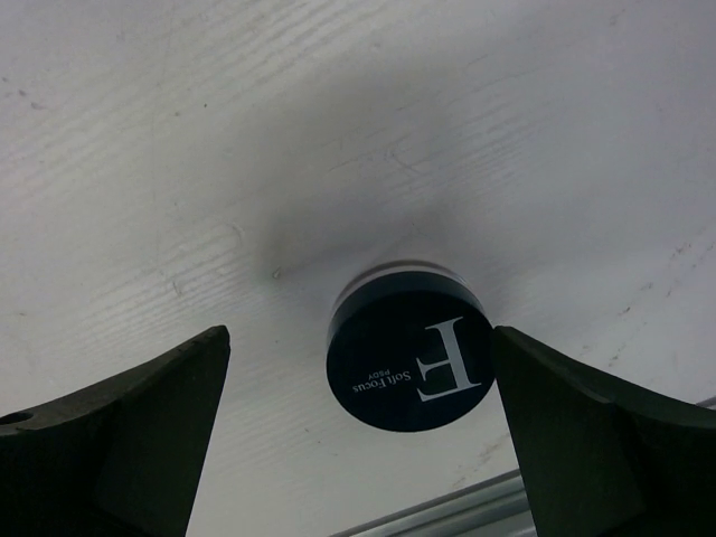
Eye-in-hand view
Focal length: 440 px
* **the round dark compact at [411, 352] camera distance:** 0.16m.
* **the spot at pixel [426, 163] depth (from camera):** 0.15m.
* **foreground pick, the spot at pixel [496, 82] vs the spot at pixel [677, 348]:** The spot at pixel [496, 82].
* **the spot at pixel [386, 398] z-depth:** 0.17m.
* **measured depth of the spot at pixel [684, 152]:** 0.16m.
